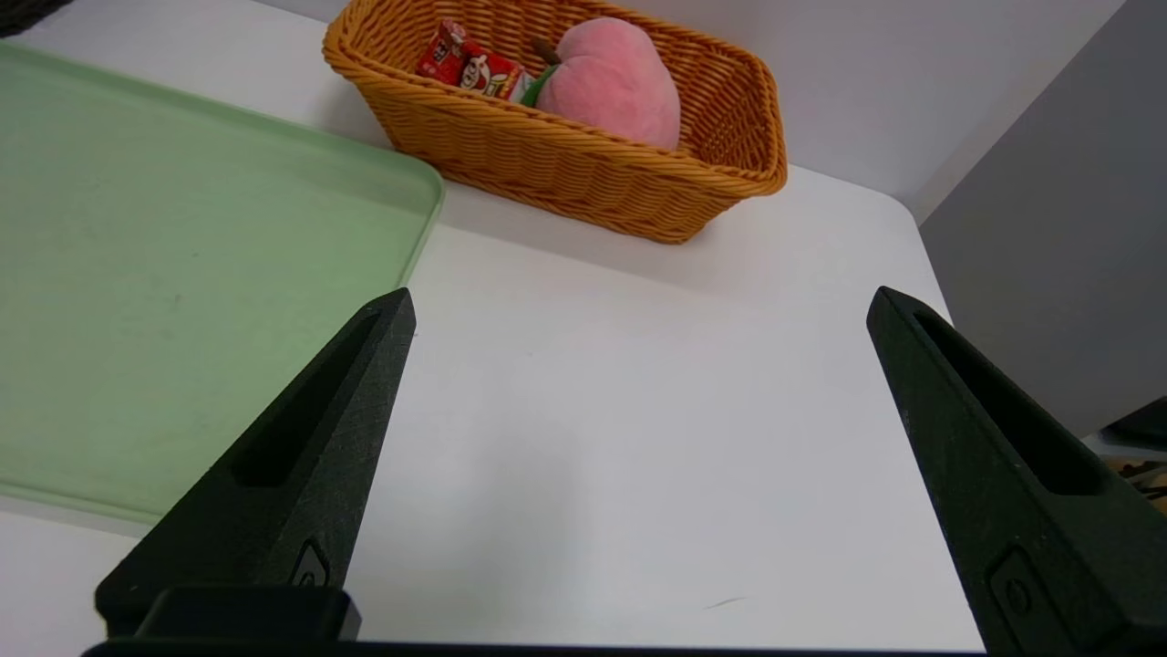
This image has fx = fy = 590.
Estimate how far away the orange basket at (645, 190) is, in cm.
35.5
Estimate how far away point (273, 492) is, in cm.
7.1
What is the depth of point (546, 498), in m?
0.292
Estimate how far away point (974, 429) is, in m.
0.083
